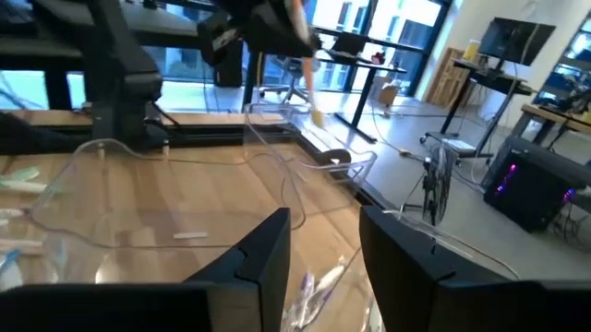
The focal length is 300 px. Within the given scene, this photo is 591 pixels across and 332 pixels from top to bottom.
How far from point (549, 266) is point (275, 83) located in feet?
10.264

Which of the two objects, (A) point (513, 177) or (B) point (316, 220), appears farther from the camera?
(A) point (513, 177)

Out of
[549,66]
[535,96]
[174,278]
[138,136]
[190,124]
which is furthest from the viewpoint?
[549,66]

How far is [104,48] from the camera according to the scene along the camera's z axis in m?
0.477

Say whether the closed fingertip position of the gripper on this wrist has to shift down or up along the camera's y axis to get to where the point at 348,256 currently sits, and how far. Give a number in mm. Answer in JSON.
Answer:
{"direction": "down", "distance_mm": 115}

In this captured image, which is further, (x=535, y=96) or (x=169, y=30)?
(x=535, y=96)

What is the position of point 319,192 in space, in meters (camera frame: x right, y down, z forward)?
(0.032, 0.050, 0.574)

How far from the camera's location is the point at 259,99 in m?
3.457

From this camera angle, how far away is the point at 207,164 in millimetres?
568

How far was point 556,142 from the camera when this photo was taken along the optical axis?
341.4 centimetres

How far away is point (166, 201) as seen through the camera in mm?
453

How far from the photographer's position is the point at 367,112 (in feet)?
13.873

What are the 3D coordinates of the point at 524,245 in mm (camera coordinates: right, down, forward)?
(1736, 622, 2314)

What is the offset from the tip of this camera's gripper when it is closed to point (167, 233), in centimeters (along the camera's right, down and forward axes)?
(-19.1, 7.2, 29.1)

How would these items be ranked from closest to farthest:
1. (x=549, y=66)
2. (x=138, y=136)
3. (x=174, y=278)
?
(x=174, y=278) → (x=138, y=136) → (x=549, y=66)

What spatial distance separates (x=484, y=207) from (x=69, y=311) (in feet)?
10.399

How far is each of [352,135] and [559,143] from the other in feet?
7.758

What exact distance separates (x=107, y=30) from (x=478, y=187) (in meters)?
3.367

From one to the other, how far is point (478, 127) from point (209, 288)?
17.236 ft

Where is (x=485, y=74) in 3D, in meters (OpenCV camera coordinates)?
(1.973, -0.992, 3.205)

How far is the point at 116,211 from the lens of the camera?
1.347 feet

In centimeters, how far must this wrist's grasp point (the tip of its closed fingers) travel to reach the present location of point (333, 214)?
42.2

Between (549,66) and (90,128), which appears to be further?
(549,66)

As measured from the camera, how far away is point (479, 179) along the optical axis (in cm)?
323.5

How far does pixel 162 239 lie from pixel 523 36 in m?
3.793

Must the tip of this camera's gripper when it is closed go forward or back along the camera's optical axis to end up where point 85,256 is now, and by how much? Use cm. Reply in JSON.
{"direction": "forward", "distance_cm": 23.0}

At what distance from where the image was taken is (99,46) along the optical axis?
0.483m
